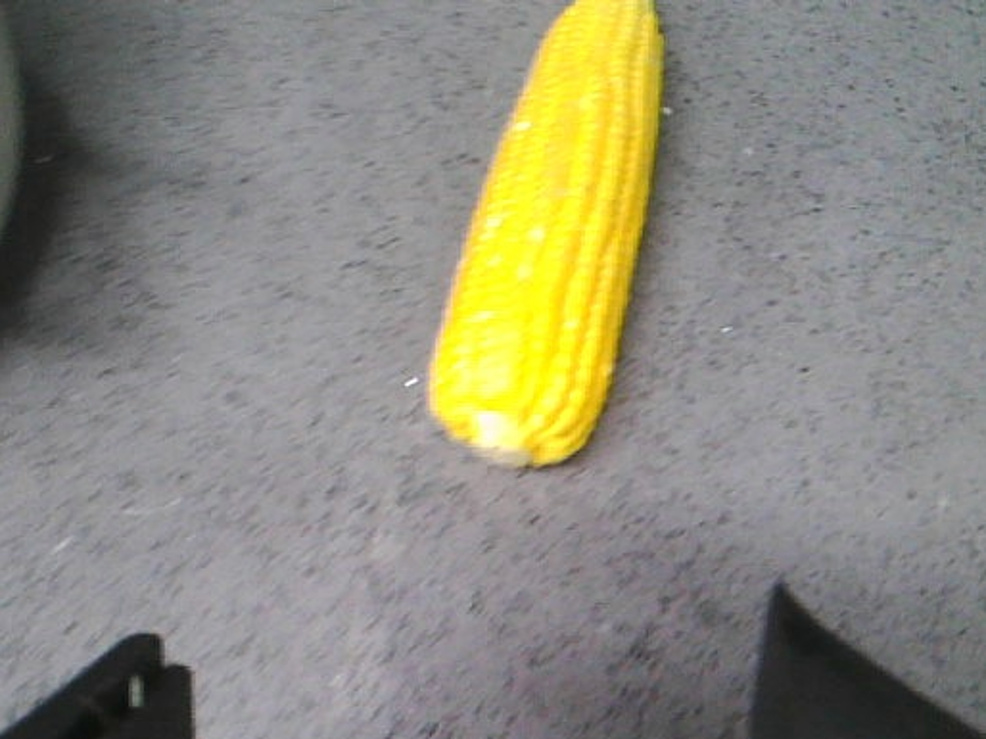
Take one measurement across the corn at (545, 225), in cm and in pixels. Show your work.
Actual size: about 5.0 cm
Opposite edges: (477, 211), (638, 244)
Apparent size = sqrt((638 - 477)^2 + (244 - 211)^2) = 164 px
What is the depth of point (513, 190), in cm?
27.9
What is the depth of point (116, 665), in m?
0.103
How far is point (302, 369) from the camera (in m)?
0.309
